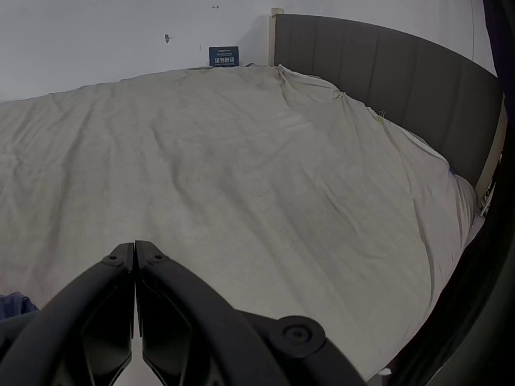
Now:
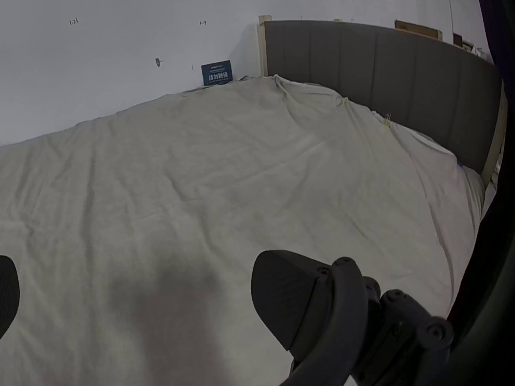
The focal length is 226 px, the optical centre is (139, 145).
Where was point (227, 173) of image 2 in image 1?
[207, 133]
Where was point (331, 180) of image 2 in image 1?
[309, 154]
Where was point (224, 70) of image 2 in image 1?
[231, 54]
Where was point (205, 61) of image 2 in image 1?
[213, 44]
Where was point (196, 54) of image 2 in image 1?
[205, 36]
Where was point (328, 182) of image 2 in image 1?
[306, 155]
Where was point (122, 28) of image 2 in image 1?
[135, 2]
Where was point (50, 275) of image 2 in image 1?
[27, 196]
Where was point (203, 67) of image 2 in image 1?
[211, 49]
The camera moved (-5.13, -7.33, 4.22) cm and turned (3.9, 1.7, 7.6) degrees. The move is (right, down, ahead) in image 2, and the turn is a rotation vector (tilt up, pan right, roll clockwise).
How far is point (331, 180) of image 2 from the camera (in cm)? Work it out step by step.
In image 1: (309, 154)
Lens distortion: too large to triangulate
Depth ~ 35.5 cm
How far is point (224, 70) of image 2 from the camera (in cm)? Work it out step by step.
In image 1: (231, 54)
Lens distortion: too large to triangulate
Depth ~ 111.8 cm
